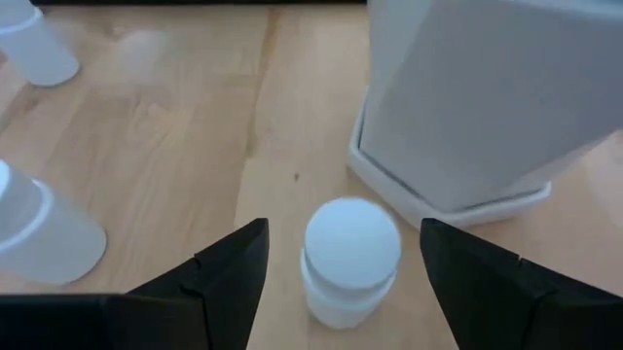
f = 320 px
Query: Sorting detections by x ascending, would the bottle at (53, 238) come after or before an object sitting exactly at the image centre?
Result: before
Query: If I put my fingers on the right side of the bottle at (53, 238), from the camera's view, are they between the bottle at (53, 238) and the round cap at (351, 234)?
Result: yes
